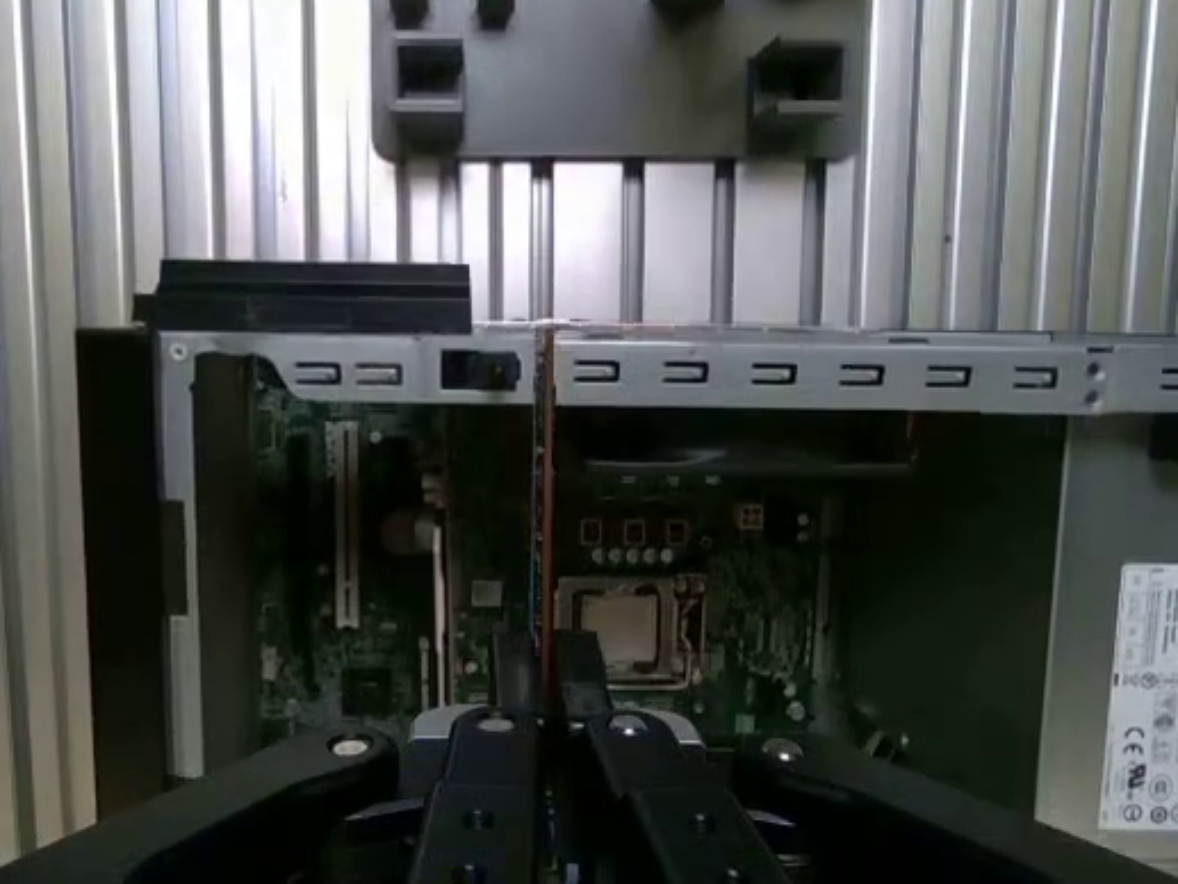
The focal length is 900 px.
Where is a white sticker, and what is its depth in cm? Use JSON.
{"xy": [1158, 693], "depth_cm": 25.0}
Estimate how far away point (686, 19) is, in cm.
37.0
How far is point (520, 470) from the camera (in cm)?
38.7
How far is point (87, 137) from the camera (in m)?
0.380
